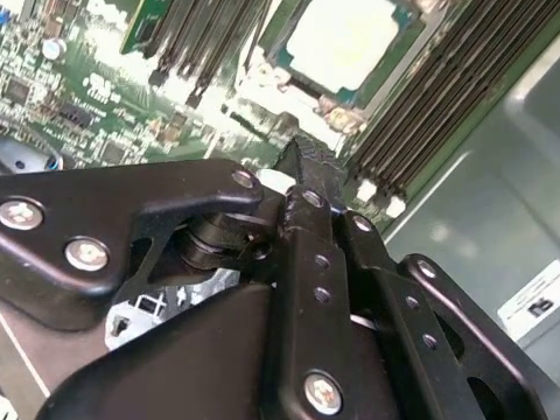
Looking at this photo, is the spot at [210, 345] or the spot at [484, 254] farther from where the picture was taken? spot at [484, 254]
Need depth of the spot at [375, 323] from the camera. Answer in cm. 9
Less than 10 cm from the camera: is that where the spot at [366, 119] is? no
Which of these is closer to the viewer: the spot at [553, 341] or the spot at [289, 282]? spot at [289, 282]
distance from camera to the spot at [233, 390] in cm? 6
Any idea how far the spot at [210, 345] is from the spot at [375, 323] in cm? 4
